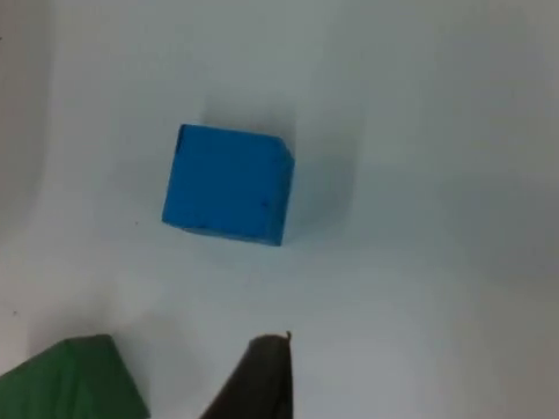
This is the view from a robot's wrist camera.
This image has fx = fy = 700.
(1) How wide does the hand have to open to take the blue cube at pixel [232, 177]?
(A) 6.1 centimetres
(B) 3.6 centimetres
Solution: (A)
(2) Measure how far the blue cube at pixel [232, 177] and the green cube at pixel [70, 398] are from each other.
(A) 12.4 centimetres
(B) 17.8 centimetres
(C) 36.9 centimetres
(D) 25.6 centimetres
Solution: (A)
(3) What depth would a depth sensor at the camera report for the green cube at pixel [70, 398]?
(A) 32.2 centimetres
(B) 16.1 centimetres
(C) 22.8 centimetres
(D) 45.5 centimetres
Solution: (A)
